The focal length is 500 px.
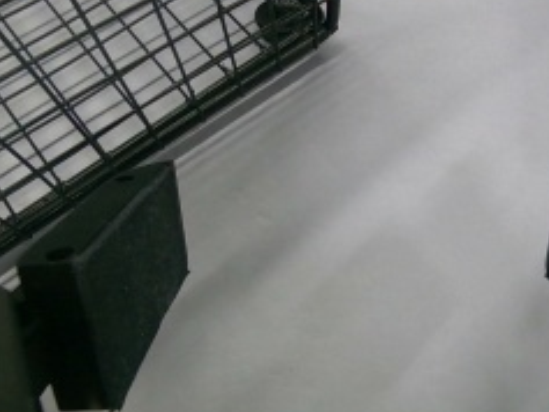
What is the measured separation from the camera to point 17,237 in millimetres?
134

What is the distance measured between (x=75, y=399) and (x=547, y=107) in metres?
0.14

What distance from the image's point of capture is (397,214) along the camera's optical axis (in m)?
0.13

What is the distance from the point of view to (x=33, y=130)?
14.4 centimetres

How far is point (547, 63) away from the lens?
5.57 inches

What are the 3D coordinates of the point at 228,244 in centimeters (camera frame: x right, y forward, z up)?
(-1.1, 12.9, -1.0)

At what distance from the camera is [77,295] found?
0.234ft

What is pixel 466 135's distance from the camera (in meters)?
0.14

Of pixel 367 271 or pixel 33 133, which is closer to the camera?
pixel 367 271

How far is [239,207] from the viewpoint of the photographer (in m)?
0.13

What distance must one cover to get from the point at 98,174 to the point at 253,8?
67 millimetres

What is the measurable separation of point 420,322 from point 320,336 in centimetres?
2.4

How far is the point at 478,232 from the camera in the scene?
125mm

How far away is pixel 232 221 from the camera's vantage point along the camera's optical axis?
5.17 inches

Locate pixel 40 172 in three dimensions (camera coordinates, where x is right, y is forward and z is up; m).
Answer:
(-0.053, 0.121, 0.008)

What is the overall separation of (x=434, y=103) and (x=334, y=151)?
0.107 ft

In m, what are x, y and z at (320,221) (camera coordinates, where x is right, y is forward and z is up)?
(0.012, 0.129, -0.004)

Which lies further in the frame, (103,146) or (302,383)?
(103,146)

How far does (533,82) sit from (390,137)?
47 millimetres

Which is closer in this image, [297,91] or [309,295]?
[309,295]

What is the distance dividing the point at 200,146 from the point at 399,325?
0.07 meters
